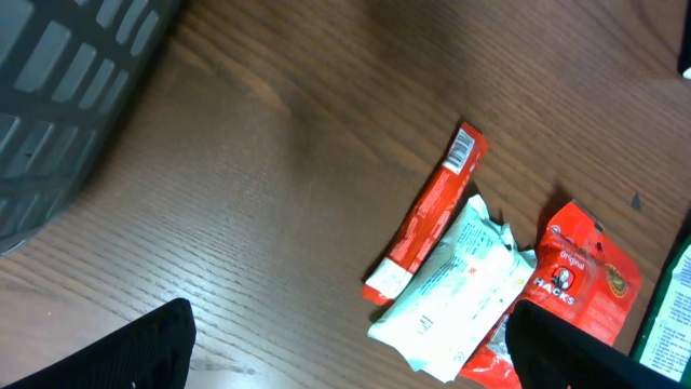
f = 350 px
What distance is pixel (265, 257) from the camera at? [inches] 10.1 inches.
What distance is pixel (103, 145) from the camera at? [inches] 9.1 inches.
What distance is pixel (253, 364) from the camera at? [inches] 10.2 inches.
